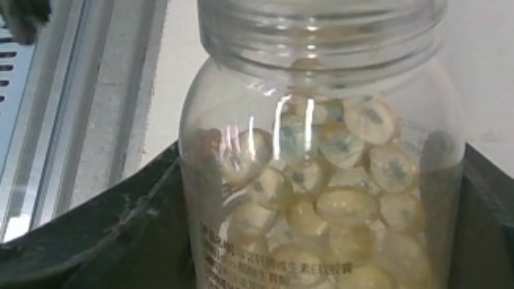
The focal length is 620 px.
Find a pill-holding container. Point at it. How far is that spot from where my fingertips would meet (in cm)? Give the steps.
Where the fingertips would meet: pixel (324, 142), depth ≈ 14.9 cm
Pill-holding container: pixel (322, 144), depth ≈ 9.3 cm
Ahead = object depth − fingertip depth = 9.3 − 14.9 = -5.6 cm
Right of the fingertips ≈ 0.0 cm
Down from the fingertips ≈ -0.6 cm
Straight-line distance = √(ahead² + right² + down²) = √((-5.6)² + 0.0² + (-0.6)²) = 5.6 cm
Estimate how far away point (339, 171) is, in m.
0.093
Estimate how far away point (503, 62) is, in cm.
35.4
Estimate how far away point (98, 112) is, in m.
0.383
